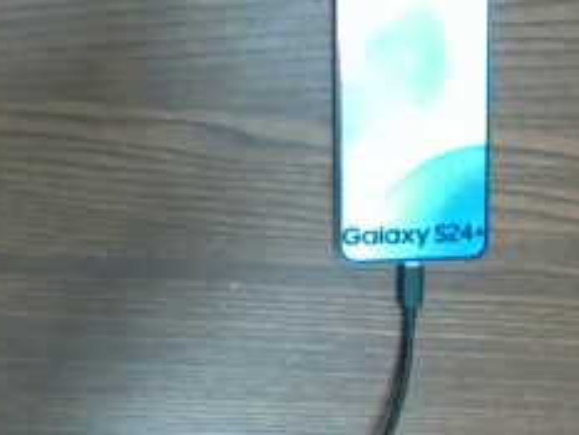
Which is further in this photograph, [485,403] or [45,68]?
[485,403]

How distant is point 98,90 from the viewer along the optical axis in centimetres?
37.7

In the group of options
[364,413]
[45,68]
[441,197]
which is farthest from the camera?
[364,413]

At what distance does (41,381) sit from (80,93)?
5.57 inches

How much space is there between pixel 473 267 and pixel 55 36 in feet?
0.768

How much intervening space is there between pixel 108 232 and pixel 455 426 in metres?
0.204

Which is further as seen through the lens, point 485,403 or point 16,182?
point 485,403

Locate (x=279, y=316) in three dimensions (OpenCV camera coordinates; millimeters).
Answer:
(-5, 48, 408)

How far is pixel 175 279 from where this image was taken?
0.399 meters

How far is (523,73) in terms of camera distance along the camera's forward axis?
15.67 inches

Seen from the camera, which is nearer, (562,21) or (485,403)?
(562,21)

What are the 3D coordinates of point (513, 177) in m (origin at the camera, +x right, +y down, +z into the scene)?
(0.113, -0.021, 0.408)

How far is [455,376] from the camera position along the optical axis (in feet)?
1.394

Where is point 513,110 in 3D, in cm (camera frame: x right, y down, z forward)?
(11.2, -5.4, 40.1)

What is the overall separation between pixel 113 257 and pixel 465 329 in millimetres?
181

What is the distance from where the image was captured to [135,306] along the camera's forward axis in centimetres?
39.9

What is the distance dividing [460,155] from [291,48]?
97 mm

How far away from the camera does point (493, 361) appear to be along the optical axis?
0.426 meters

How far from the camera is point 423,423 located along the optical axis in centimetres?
42.8

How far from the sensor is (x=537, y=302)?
0.422m

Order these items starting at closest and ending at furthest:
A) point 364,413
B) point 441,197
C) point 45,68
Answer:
point 45,68 → point 441,197 → point 364,413

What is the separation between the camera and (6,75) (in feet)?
1.218

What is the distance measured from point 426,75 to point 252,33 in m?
0.086
